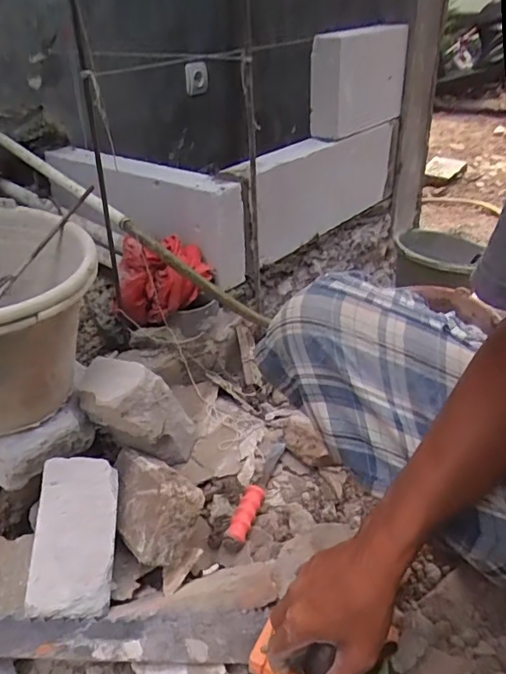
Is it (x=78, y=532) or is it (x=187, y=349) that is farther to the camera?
(x=187, y=349)

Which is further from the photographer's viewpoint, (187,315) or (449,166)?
(449,166)

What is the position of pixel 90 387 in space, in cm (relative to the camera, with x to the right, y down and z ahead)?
(-22.5, 7.0, 74.1)

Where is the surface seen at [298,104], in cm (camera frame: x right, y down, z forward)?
(13.3, -68.3, 158.5)

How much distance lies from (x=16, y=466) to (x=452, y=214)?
2.116m

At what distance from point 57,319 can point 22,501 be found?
350 mm

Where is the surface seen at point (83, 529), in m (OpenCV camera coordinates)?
(-0.215, 0.244, 0.673)

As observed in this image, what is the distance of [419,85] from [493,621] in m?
1.208

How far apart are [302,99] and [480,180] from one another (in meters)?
1.364

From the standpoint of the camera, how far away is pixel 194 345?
3.275 feet

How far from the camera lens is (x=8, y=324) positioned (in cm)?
55.8

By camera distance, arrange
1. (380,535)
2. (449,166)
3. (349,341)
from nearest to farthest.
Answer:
1. (380,535)
2. (349,341)
3. (449,166)

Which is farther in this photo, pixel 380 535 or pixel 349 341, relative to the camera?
pixel 349 341

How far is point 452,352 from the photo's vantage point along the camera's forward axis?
0.523 metres

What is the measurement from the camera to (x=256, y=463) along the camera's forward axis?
848 millimetres

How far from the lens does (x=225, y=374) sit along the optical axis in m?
1.095

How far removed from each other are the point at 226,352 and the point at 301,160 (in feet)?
1.364

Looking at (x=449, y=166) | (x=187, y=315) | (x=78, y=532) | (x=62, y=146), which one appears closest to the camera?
(x=78, y=532)

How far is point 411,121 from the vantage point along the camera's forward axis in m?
1.395

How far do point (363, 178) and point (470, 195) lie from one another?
1394mm

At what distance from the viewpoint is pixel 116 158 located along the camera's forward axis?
1.066 metres

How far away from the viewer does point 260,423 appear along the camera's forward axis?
93.5 cm

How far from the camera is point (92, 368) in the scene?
748 millimetres
